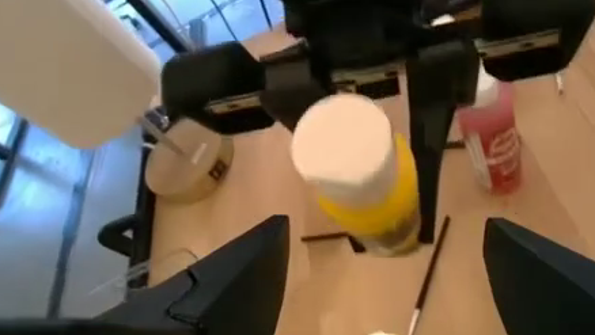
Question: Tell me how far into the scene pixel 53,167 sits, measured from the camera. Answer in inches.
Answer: 100.2 in

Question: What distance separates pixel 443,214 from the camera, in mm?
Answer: 476 mm

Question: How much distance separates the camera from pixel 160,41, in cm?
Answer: 270.5 cm

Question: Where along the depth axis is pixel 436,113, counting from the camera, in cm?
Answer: 17.8 cm

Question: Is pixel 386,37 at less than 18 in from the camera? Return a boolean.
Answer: true

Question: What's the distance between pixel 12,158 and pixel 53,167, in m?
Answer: 0.460 m

